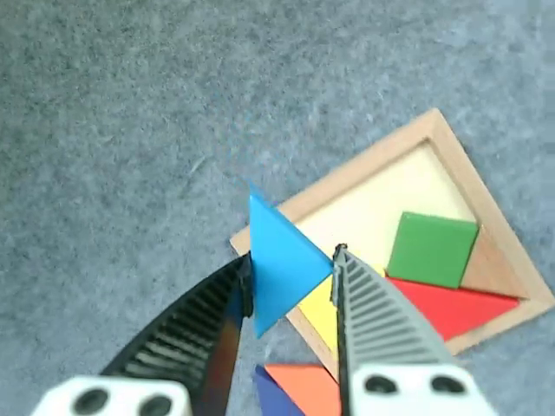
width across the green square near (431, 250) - 1.5 inches
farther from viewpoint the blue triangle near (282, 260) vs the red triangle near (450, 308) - The red triangle
